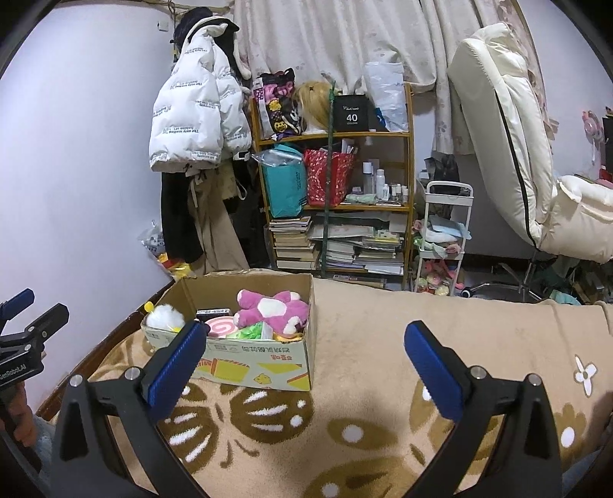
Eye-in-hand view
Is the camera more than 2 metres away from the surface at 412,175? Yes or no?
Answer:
no
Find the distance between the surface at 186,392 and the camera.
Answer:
0.292 metres
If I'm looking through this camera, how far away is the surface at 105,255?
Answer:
0.855 metres
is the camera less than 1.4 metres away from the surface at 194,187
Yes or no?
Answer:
yes
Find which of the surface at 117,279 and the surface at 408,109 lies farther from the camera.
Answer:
the surface at 117,279
